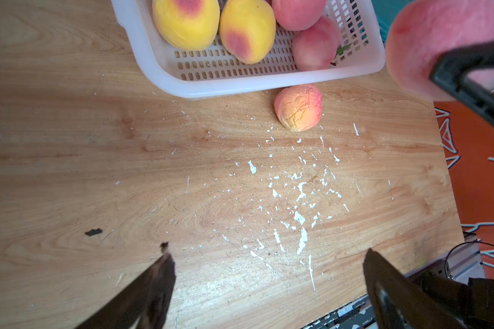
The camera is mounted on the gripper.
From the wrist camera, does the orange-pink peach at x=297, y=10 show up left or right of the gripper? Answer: right
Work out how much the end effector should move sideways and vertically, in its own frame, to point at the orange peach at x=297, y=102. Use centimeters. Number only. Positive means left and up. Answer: [-5.0, 3.3]
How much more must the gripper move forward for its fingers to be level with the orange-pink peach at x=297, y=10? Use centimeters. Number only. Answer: 24.0
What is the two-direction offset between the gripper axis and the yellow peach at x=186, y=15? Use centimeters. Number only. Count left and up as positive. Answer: [8.2, 12.5]
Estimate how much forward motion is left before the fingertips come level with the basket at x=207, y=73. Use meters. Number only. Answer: 0.232
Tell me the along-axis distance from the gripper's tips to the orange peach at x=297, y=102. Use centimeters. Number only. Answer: 20.9
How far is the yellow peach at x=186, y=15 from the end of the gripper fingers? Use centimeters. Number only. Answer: 23.6
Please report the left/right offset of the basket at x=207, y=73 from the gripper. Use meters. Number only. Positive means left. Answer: 0.080
